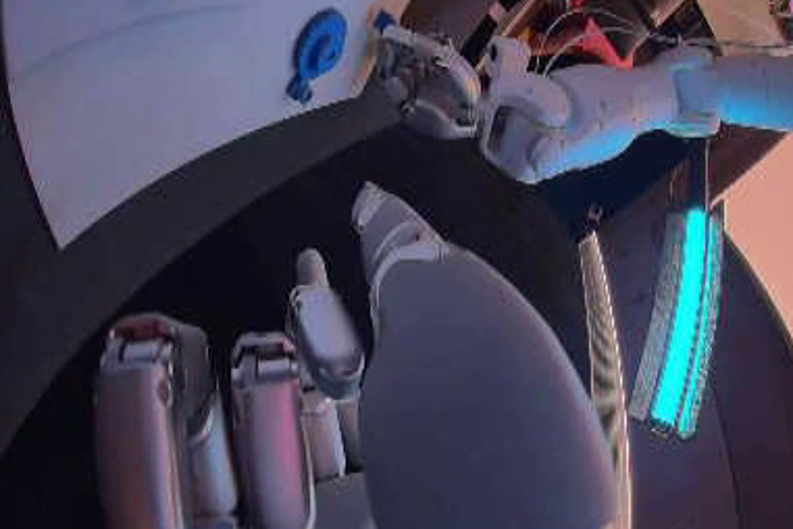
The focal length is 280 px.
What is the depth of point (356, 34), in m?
0.26
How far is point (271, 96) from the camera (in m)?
0.23
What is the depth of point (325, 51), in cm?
21.9
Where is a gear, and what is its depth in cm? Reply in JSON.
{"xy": [317, 42], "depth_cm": 20.9}
